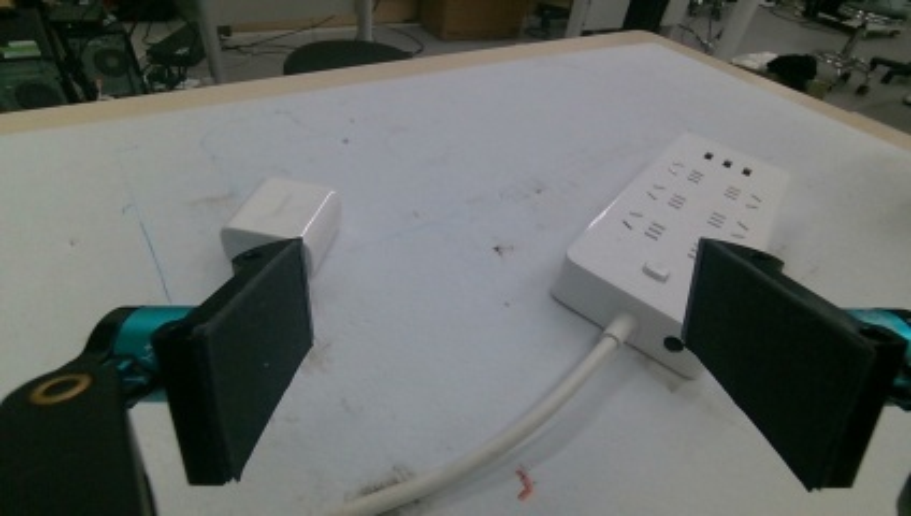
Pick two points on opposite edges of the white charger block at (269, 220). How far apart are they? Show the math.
Actual size ≈ 5.0 cm
Edge pixels: (234, 213), (333, 235)
Size in pixels = √((333 − 234)² + (235 − 213)²) = 101 px
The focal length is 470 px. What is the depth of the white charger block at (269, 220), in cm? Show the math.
Distance from the camera = focal length × actual size ÷ size in pixels = 470 × 5.0 ÷ 101 = 23.3 cm
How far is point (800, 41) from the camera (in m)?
3.323
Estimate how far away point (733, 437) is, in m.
0.201
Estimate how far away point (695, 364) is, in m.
0.217
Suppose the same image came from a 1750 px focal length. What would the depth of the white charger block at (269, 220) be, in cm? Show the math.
Distance from the camera = focal length × actual size ÷ size in pixels = 1750 × 5.0 ÷ 101 = 86.6 cm
